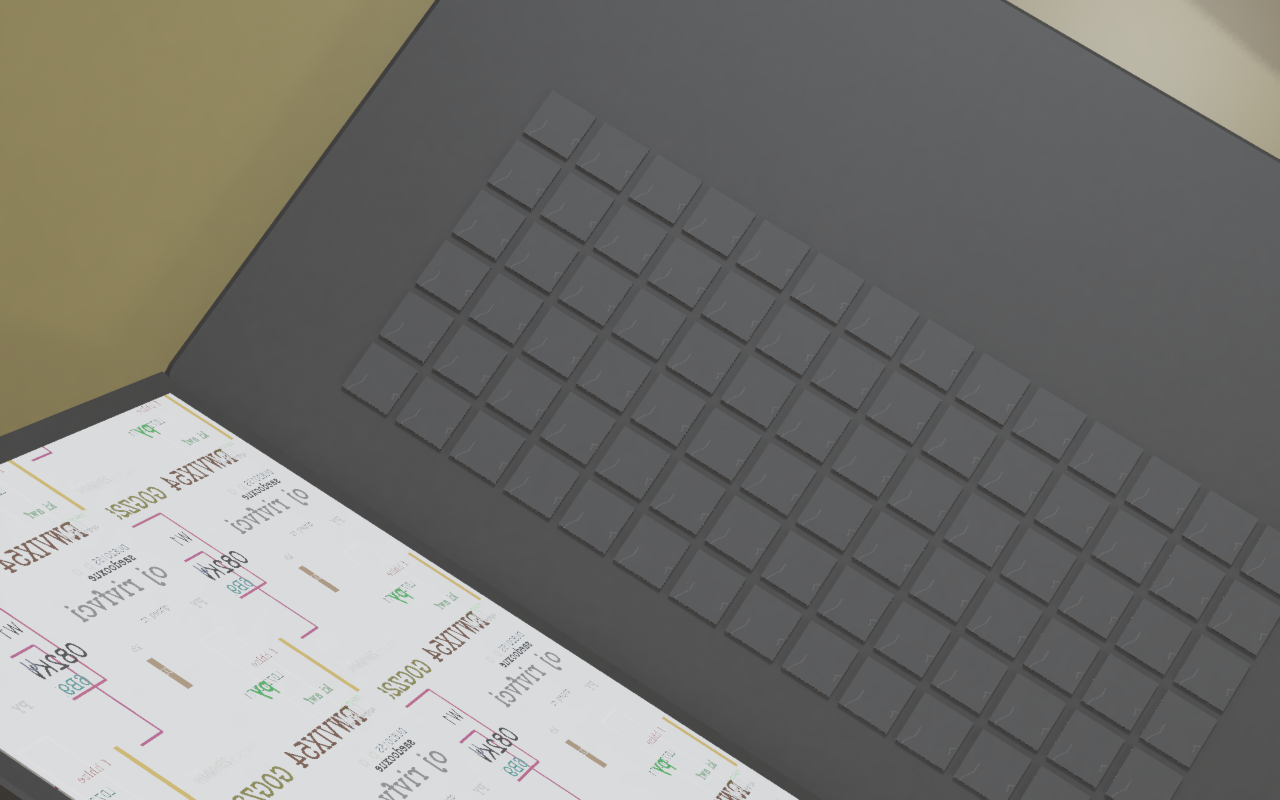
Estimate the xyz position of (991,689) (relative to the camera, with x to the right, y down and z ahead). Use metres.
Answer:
(0.099, 0.082, 0.750)

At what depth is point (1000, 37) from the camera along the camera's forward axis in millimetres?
807

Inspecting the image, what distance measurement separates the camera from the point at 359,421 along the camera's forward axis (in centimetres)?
77.5

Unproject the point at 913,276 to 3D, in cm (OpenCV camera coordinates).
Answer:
(8.1, -3.7, 78.6)

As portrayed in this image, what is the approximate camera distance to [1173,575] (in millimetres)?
759

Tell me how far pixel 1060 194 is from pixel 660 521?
15.6 centimetres

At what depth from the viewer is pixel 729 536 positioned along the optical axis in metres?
0.763

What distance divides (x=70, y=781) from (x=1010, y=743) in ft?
0.941

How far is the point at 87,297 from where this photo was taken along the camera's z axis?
0.799m

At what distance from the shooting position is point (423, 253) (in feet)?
2.588

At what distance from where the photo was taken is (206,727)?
61.8 cm

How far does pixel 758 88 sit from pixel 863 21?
39 millimetres

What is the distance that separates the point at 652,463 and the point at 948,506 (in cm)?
8.6

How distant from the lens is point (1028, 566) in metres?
0.760

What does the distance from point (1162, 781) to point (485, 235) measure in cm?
25.1

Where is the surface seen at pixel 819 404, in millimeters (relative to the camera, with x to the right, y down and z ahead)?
(52, 1, 774)

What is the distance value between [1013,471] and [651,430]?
0.105m

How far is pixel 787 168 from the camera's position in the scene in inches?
31.31
